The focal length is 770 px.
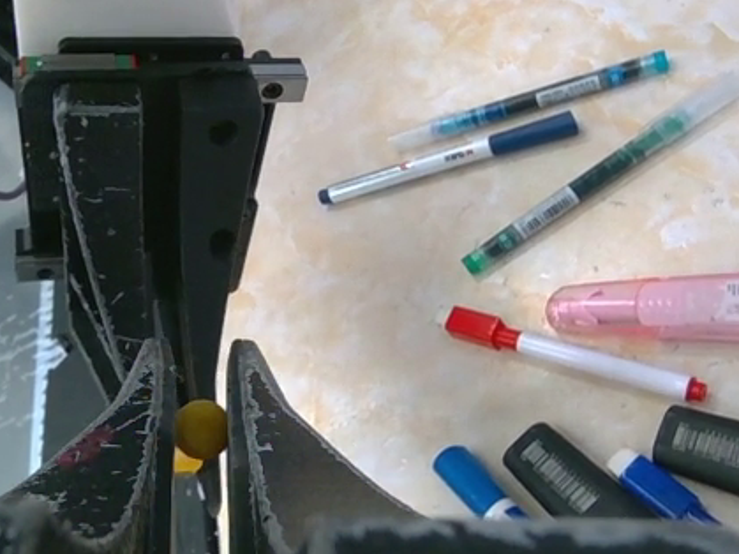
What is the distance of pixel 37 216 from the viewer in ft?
0.723

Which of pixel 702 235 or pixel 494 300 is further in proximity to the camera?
pixel 494 300

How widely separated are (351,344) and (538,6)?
218 mm

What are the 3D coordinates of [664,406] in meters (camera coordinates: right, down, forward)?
(0.110, 0.049, 0.315)

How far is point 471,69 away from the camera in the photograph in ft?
1.456

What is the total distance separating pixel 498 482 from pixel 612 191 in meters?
0.142

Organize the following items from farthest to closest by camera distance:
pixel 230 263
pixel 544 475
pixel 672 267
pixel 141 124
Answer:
pixel 672 267, pixel 544 475, pixel 230 263, pixel 141 124

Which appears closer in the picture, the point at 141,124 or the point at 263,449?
the point at 263,449

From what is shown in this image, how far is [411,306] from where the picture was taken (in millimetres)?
388

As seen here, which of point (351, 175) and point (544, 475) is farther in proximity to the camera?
point (351, 175)

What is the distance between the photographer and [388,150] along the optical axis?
0.444m

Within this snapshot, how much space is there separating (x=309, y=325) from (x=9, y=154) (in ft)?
1.349

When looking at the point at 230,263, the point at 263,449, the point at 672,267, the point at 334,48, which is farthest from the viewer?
the point at 334,48

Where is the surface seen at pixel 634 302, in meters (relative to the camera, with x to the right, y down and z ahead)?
(0.103, 0.010, 0.327)

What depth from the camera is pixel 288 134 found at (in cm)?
49.2

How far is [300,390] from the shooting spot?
39.3 cm

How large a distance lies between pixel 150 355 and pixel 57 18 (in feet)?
0.335

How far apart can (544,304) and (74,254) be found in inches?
8.64

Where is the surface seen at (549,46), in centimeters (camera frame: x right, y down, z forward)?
(9.4, -12.3, 42.6)

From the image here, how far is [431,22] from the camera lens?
479mm

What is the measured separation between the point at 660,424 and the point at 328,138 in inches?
9.93

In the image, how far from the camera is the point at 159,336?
20.7 cm

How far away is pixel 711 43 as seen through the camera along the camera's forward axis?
0.383 metres
